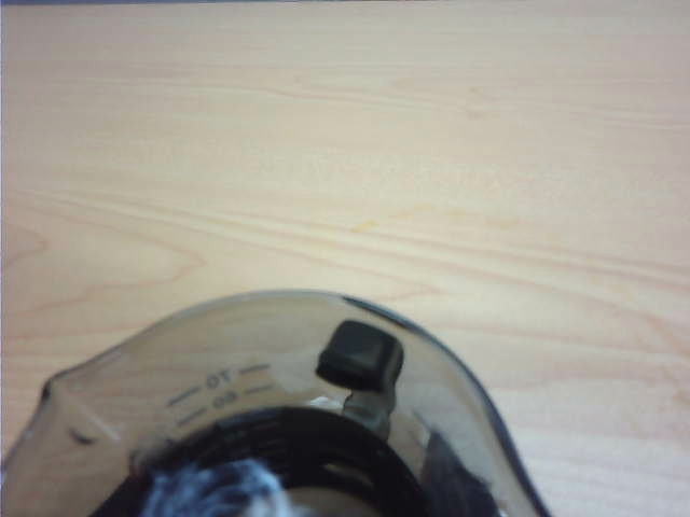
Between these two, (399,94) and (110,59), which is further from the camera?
(110,59)

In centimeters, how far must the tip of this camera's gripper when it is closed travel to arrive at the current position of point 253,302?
7.8

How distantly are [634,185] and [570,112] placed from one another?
7.2cm

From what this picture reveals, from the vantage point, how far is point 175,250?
0.637 ft

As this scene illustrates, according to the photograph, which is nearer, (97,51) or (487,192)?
(487,192)

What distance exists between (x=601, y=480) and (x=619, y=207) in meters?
0.116

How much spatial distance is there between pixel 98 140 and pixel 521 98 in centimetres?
23.7

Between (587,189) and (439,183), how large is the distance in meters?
0.060

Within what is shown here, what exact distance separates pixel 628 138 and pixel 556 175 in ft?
0.164

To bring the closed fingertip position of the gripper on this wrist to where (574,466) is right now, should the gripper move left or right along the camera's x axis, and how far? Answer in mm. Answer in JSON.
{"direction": "right", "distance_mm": 63}

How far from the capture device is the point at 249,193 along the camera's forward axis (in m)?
0.222

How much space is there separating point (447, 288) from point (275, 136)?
14.3 centimetres

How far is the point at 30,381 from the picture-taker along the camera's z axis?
0.150 metres

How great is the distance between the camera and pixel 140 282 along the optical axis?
0.181 metres

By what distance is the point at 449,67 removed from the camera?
0.319 m

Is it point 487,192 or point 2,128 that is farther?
point 2,128

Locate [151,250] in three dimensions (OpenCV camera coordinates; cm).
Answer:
(-7.9, -0.3, 19.5)

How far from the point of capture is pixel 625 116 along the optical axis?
250 mm

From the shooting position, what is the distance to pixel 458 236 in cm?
18.8

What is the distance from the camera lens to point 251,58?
36.1 cm

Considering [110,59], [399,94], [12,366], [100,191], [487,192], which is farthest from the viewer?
[110,59]

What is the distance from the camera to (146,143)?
0.268m

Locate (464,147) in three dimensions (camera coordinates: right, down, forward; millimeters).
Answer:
(55, -54, 239)

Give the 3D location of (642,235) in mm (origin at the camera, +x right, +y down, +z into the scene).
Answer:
(106, -8, 180)

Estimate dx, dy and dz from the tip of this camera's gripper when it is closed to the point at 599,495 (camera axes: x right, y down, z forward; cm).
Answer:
(6.6, 1.8, 1.7)

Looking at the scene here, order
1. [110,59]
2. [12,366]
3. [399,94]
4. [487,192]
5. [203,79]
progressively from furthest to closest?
[110,59] > [203,79] > [399,94] > [487,192] > [12,366]
